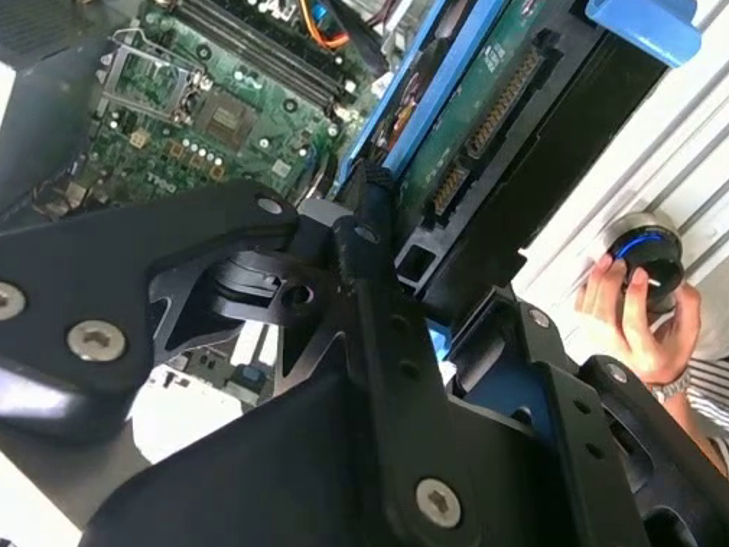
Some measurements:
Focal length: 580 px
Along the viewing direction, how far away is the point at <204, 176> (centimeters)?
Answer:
Roughly 48.9 cm.
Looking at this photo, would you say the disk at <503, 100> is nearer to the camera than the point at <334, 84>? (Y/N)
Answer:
Y
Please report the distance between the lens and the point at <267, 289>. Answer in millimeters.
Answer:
Somewhere near 109 mm.
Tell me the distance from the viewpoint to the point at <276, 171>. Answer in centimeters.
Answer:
That's 48.2 cm.
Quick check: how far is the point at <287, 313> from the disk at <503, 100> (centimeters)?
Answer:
Around 6.0 cm.
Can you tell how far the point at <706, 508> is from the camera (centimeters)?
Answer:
Approximately 8.9 cm.
